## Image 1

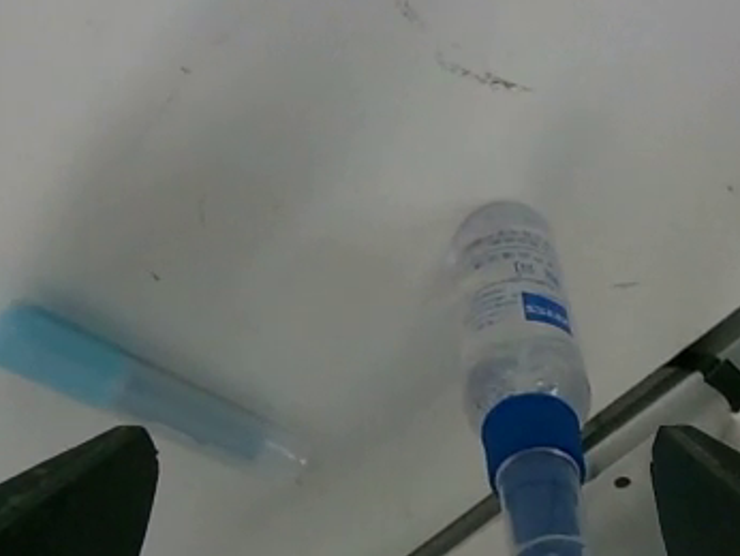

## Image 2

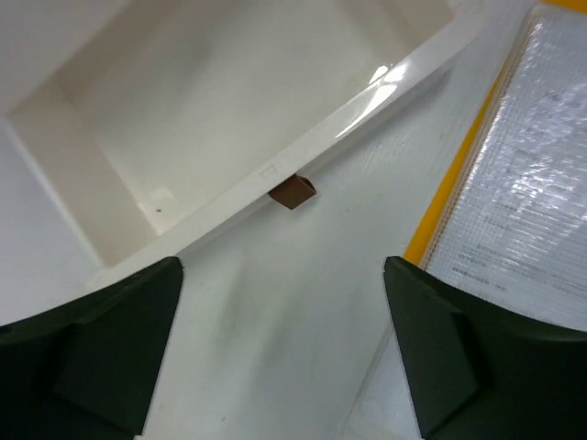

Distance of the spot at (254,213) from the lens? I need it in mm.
267 mm
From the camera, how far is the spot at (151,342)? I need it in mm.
121 mm
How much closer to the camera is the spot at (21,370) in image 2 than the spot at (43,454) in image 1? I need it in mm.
266 mm
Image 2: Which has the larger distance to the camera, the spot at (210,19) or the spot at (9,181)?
the spot at (9,181)
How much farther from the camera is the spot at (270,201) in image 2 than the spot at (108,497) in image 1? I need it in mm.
133 mm
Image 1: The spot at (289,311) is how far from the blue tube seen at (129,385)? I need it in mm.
63 mm
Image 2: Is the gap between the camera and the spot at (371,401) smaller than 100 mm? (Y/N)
N
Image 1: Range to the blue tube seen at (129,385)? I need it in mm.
295 mm
